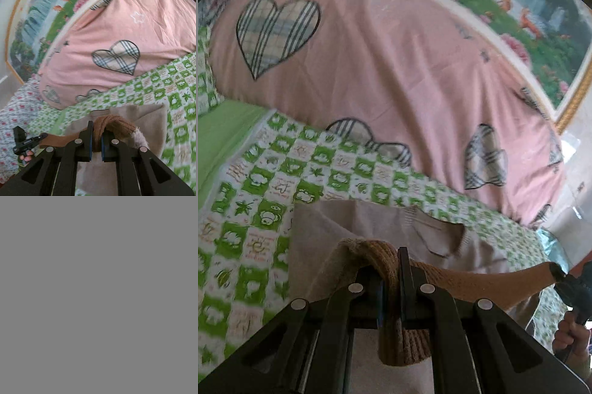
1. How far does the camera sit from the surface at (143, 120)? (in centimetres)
22.4 cm
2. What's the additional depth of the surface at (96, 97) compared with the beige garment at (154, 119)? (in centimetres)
29.8 cm
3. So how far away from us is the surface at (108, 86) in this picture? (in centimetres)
46.9 cm
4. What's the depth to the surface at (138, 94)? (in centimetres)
32.9 cm
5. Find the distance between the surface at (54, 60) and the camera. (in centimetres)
48.8 cm
